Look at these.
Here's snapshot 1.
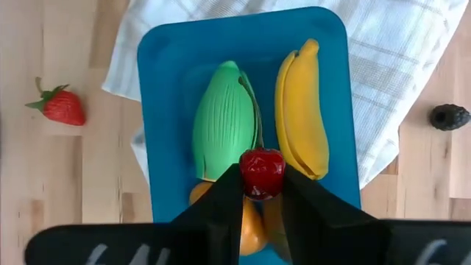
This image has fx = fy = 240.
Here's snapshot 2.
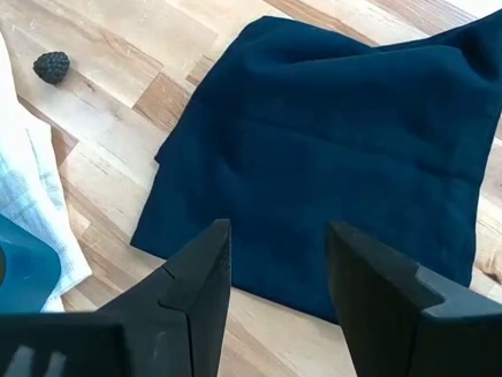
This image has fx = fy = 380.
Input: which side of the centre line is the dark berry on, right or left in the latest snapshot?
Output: Left
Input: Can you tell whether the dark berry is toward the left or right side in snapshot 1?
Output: Right
